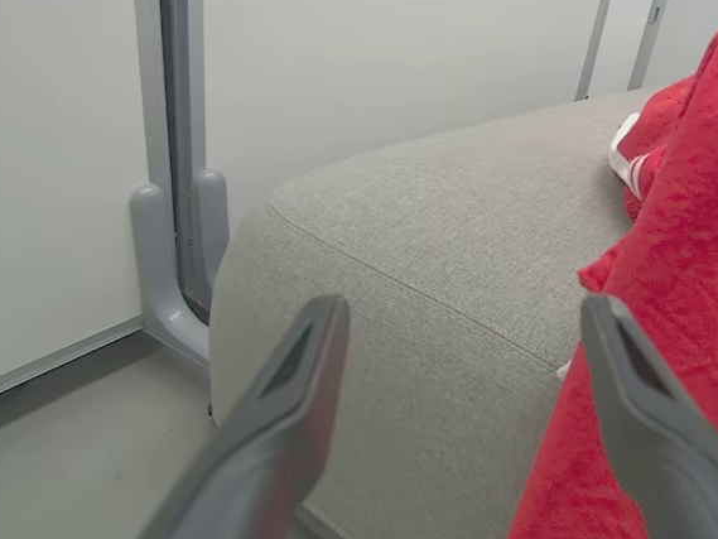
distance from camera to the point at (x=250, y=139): 81 cm
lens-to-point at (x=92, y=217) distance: 70 cm
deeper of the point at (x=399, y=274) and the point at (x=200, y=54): The point at (x=200, y=54)
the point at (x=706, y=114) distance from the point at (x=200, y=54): 62 cm
